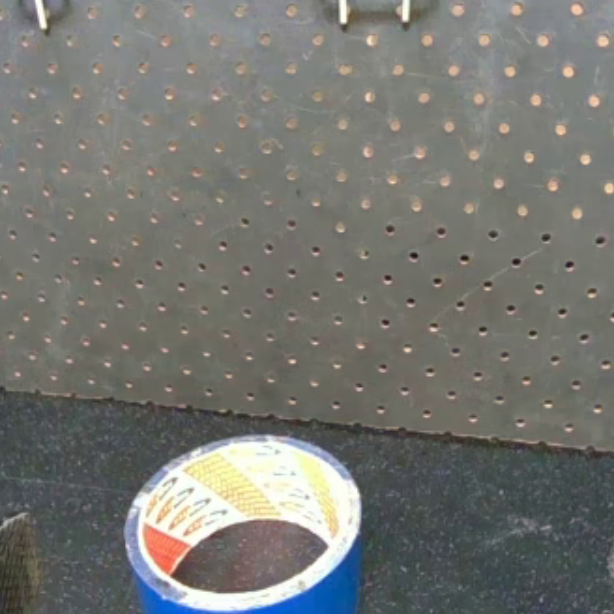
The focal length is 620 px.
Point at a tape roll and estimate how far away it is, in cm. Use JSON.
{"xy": [244, 549], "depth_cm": 28.5}
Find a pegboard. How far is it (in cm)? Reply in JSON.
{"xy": [530, 219], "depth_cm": 29.6}
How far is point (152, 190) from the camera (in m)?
0.329
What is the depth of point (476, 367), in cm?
32.9
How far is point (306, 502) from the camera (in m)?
0.285
